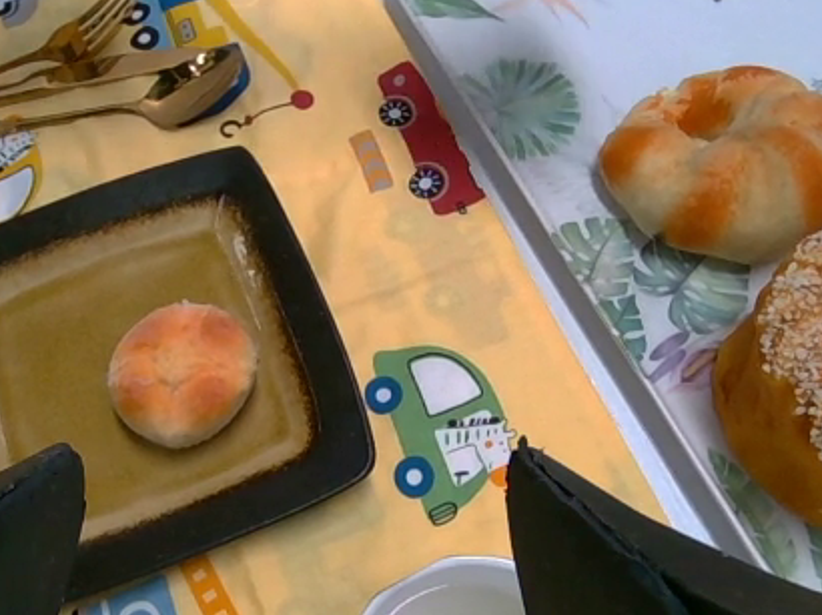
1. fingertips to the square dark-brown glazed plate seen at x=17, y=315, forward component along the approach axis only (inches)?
7.7 in
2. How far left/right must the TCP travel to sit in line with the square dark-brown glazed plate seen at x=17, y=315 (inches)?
left by 6.1 in
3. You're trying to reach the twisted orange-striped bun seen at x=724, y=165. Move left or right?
right
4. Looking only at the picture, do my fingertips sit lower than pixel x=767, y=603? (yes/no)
no
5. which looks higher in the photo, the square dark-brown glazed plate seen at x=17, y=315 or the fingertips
the square dark-brown glazed plate seen at x=17, y=315
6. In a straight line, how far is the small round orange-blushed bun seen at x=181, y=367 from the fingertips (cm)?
20.3 cm
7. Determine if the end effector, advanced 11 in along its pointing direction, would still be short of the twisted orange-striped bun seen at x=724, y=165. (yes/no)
no
